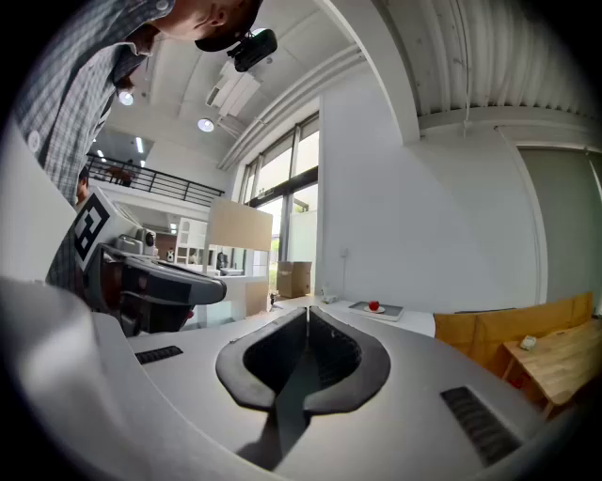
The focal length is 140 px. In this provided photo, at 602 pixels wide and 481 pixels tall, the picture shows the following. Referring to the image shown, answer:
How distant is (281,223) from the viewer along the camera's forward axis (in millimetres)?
2761

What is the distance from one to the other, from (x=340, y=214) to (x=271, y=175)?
2848 millimetres

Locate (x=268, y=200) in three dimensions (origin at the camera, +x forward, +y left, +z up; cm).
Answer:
(331.7, 90.6, 94.2)

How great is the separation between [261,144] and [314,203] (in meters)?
3.115

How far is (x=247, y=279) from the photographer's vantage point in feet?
6.760

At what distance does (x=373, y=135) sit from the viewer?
1.440 meters

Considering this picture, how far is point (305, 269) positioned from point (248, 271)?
1.082m

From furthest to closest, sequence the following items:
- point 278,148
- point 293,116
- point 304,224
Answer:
1. point 278,148
2. point 293,116
3. point 304,224

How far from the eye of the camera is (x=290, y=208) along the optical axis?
108.78 inches

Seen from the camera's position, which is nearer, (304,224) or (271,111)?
(304,224)

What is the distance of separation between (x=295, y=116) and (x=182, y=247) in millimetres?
4320

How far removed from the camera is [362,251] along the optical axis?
1.407m

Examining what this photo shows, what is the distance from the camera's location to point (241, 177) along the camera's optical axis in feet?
15.894

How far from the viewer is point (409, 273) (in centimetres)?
107.1

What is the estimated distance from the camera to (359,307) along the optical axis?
1044 millimetres

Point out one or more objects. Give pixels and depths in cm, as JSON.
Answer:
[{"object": "apple", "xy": [373, 305], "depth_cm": 92.5}]

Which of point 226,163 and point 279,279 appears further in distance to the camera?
point 226,163

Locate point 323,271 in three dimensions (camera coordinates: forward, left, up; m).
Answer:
(1.693, -0.210, -0.387)
